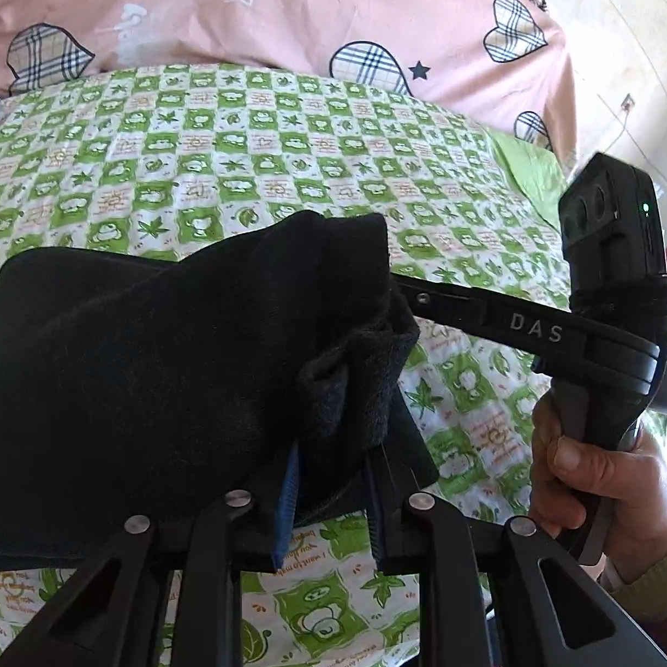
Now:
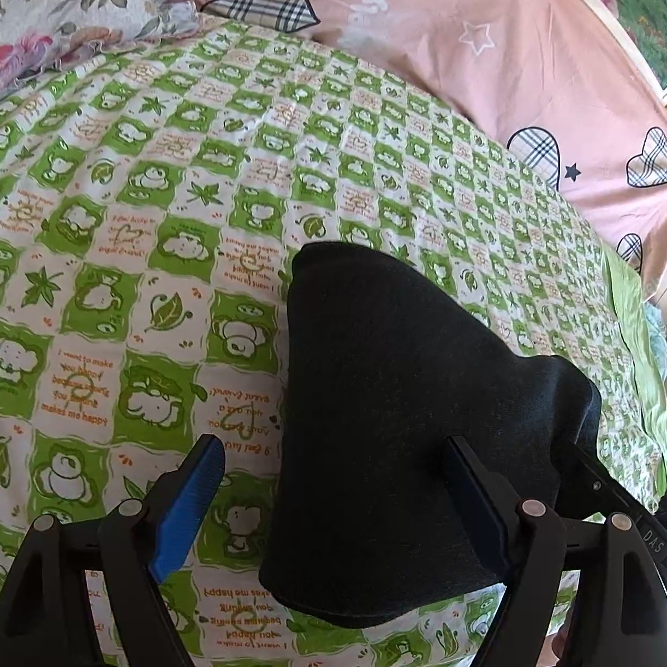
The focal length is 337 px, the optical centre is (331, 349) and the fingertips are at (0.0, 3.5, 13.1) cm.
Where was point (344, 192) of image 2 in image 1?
[99, 198]
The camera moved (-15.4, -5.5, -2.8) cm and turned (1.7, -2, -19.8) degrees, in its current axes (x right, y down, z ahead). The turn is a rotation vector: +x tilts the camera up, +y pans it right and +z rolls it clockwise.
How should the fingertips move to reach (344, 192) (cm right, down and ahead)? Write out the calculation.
In image 1: (99, 198)
Lens distortion: too large to triangulate
Depth ≈ 26.5 cm
Right of the camera ≈ 1.0 cm
Down from the camera ≈ -13.4 cm
Offset = (right, down, depth) − fingertips = (1.0, -13.4, 26.5) − (0.0, 3.5, 13.1) = (1.0, -16.9, 13.4) cm
Is that point where the fingertips would close? no
